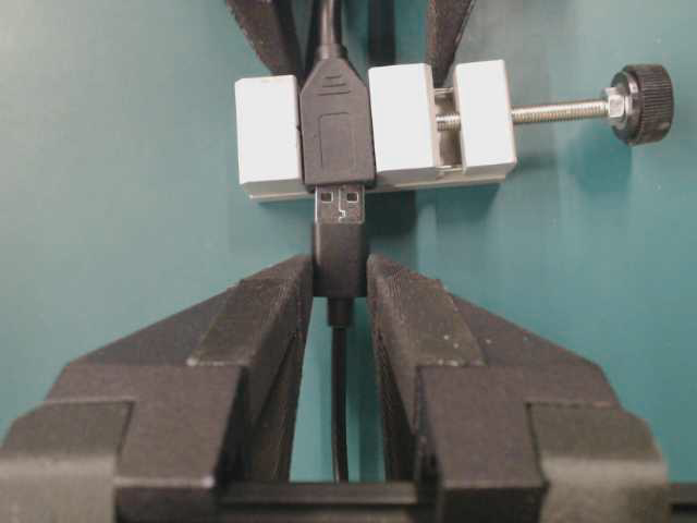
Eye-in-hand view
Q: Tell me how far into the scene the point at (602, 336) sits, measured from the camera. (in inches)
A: 5.5 inches.
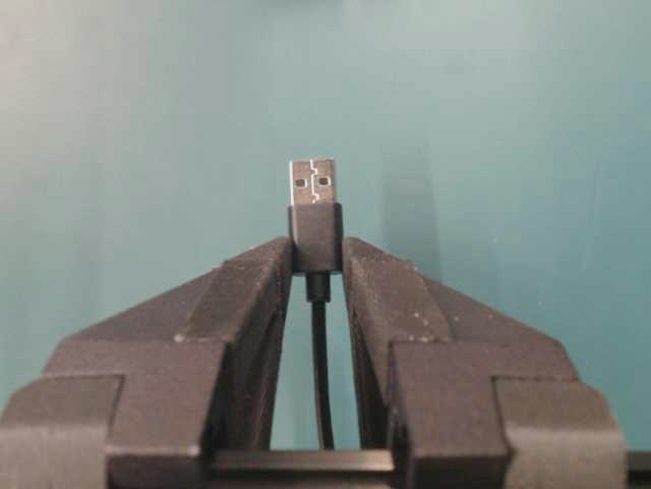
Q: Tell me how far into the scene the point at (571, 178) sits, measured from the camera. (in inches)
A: 8.0 inches.
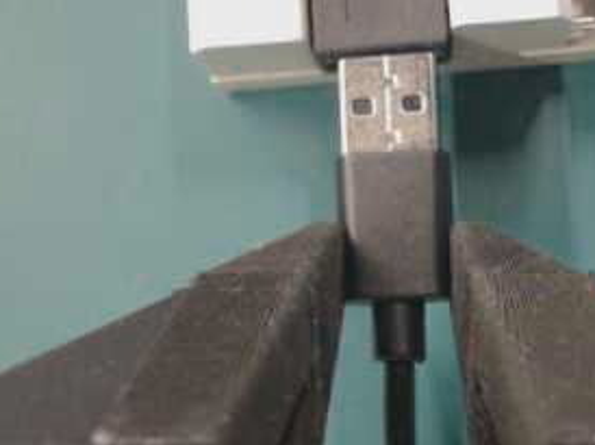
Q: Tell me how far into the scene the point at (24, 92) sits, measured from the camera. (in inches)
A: 6.1 inches.
